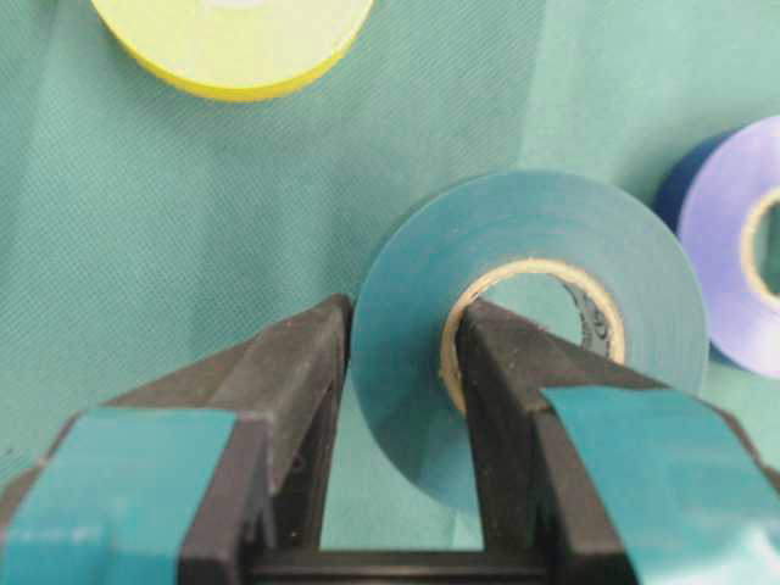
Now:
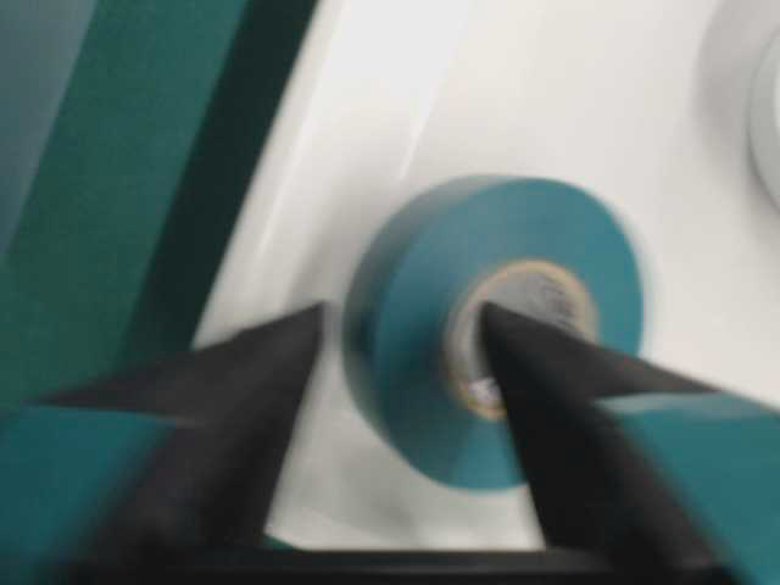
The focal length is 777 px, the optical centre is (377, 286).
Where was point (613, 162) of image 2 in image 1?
out of view
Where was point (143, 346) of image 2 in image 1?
out of view
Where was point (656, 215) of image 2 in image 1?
out of view
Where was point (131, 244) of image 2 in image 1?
out of view
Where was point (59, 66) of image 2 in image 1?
out of view
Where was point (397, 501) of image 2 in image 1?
out of view
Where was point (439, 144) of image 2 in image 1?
out of view
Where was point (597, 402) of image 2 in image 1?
on the gripper
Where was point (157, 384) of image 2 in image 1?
on the gripper
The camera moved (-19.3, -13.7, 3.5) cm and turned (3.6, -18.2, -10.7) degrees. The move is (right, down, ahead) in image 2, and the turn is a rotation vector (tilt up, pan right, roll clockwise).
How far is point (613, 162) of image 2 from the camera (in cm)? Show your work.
In image 1: out of view, so can't triangulate
Depth by eye ≈ 19.9 cm
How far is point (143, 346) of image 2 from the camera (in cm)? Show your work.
In image 1: out of view, so can't triangulate
Depth by eye ≈ 21.3 cm
